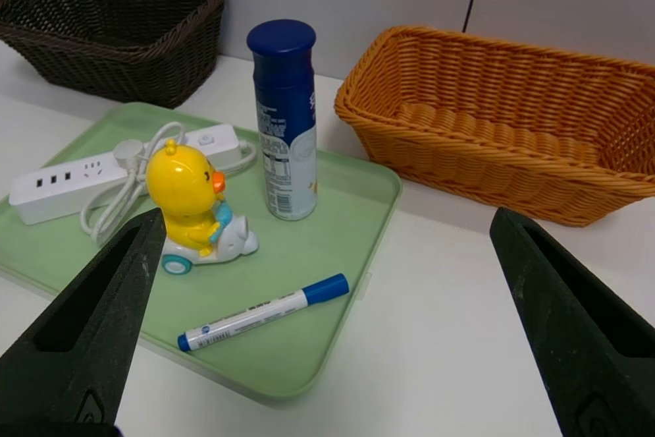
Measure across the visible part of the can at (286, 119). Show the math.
Actual span ≈ 4.5 cm
Edge pixels: (257, 119), (315, 119)
Span in the image = 315 - 257 = 58 px
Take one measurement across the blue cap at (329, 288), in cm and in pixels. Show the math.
Actual span ≈ 3.6 cm
Edge pixels: (306, 297), (346, 282)
Span in the image = sqrt((346 - 306)^2 + (297 - 282)^2) = 43 px
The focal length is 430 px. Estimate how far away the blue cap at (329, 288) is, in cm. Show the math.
Depth = focal length * actual span / span in the image = 430 * 3.6 / 43 = 36.0 cm
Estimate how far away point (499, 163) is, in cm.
35.4
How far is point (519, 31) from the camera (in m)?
0.453
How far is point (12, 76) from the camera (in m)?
0.648
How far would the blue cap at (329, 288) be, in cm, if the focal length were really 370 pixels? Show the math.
Depth = focal length * actual span / span in the image = 370 * 3.6 / 43 = 31.0 cm
